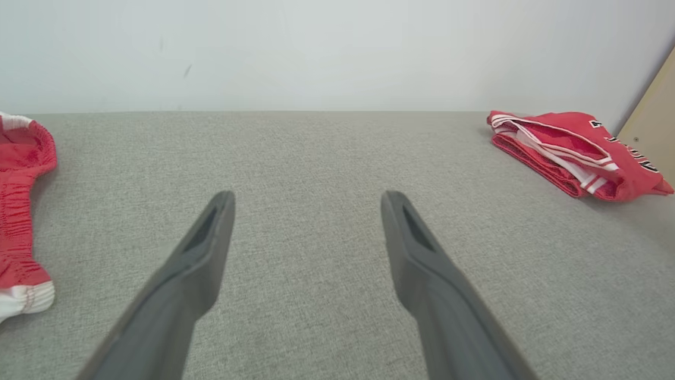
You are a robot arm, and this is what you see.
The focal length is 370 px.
Q: Which is nearer to us in this shot, the surface at x=367, y=163 or the surface at x=483, y=127?
1: the surface at x=367, y=163 2: the surface at x=483, y=127
A: 1: the surface at x=367, y=163
Q: Would you say the surface at x=624, y=99 sits under 50 cm away from the camera?
1: No 2: Yes
A: 1: No
Q: Please compute the straight-line distance between the surface at x=367, y=163 and the surface at x=162, y=140.
1: 40.3 cm 2: 18.9 cm
A: 2: 18.9 cm
Q: What's the length of the vector from the surface at x=301, y=214 to the surface at x=17, y=66?
1: 93.8 cm 2: 39.7 cm 3: 61.0 cm 4: 25.8 cm
A: 2: 39.7 cm
Q: What's nearer the camera in this picture, the surface at x=375, y=95 or the surface at x=17, y=66?
1: the surface at x=17, y=66 2: the surface at x=375, y=95
A: 1: the surface at x=17, y=66
Q: How far is the surface at x=162, y=140 from where the picture was taken?
1: 9.8 cm 2: 21.3 cm 3: 31.4 cm 4: 14.4 cm
A: 3: 31.4 cm
